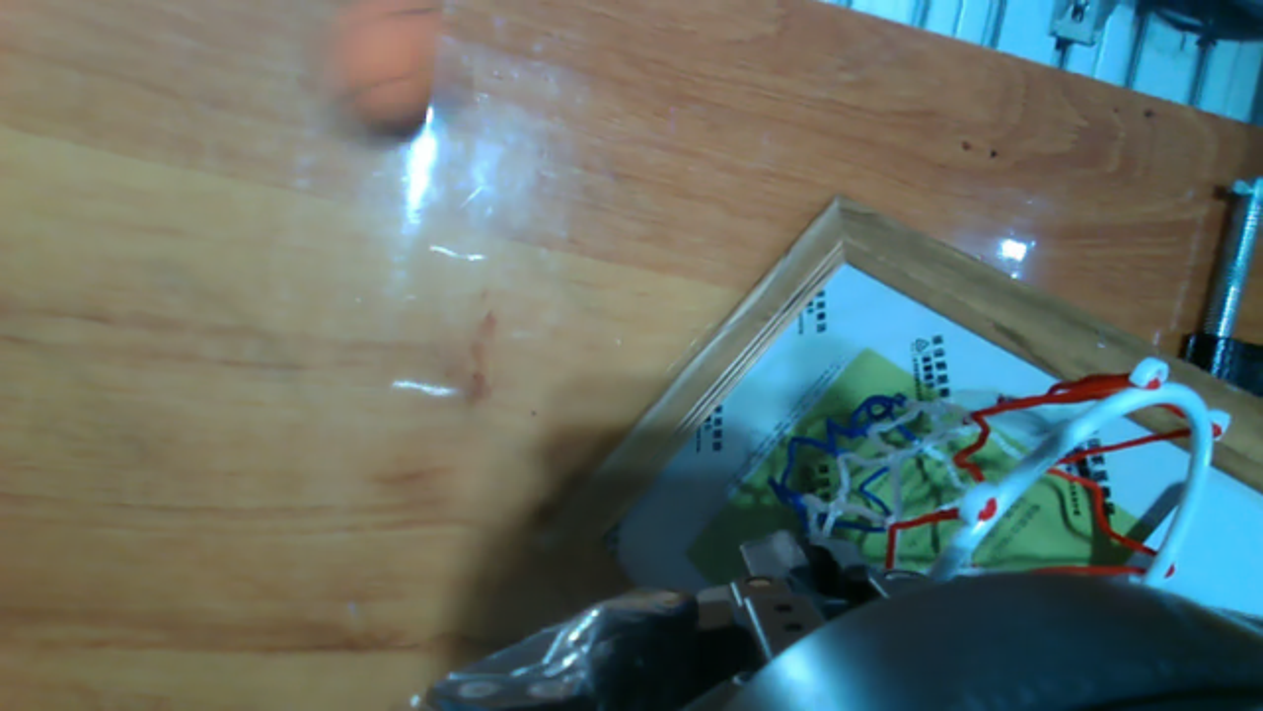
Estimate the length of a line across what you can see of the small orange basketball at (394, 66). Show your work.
True size ≈ 5.1 cm
Edge pixels: (330, 66), (433, 66)
Size in pixels = 433 − 330 = 103 px
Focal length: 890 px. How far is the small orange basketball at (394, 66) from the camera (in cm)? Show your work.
Distance from the camera = focal length × true size / size in pixels = 890 × 5.1 / 103 = 44.1 cm
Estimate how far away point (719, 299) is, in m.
0.50
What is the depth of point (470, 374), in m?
0.48
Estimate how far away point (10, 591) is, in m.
0.45
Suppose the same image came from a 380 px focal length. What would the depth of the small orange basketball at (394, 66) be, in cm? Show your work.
Distance from the camera = focal length × true size / size in pixels = 380 × 5.1 / 103 = 18.8 cm
